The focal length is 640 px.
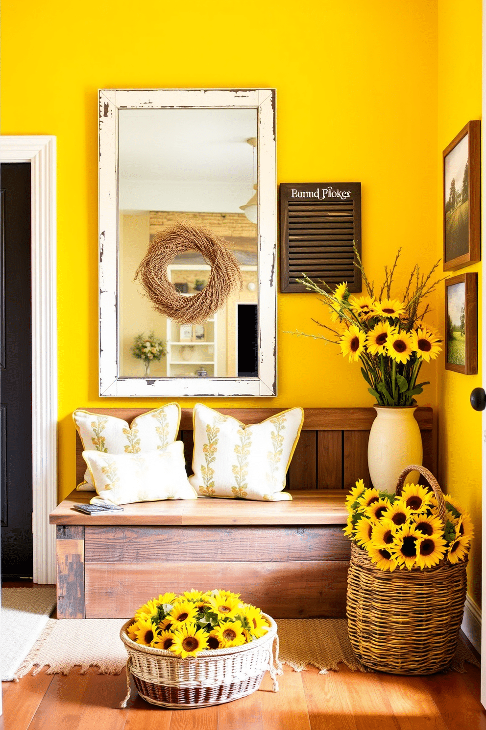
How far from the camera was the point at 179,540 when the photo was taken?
2537 millimetres

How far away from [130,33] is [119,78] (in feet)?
0.70

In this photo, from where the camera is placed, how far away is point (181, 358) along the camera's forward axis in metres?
2.97

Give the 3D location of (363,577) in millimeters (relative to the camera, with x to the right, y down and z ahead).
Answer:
(401, 705, 2133)

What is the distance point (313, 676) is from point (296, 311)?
1562 millimetres

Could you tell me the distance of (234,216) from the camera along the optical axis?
2949 mm

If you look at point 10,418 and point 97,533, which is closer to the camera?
point 97,533

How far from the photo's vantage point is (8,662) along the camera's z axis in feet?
7.17

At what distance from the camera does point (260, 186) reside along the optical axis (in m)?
2.94

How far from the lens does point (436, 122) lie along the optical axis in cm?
298

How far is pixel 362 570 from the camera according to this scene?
2145 millimetres

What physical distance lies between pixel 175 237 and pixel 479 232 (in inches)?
51.8

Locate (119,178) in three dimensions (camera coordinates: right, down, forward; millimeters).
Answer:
(-568, -854, 2951)

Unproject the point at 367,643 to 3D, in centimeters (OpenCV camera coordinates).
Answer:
(41, 92, 212)

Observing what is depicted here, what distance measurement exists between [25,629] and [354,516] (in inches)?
52.1

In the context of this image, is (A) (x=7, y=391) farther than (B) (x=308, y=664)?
Yes

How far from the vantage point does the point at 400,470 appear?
8.64ft

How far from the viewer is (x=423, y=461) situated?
2.93m

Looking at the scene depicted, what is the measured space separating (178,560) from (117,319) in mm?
1123

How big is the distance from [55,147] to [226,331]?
116 cm

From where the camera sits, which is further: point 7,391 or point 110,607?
point 7,391
